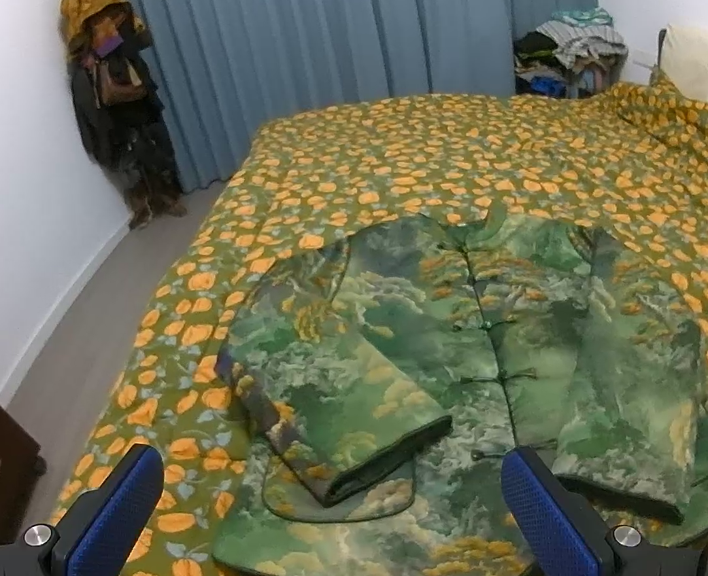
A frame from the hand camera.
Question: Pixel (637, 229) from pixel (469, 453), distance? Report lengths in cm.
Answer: 65.8

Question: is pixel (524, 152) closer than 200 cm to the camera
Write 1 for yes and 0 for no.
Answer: 1

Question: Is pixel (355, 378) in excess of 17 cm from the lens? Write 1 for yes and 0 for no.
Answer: 1

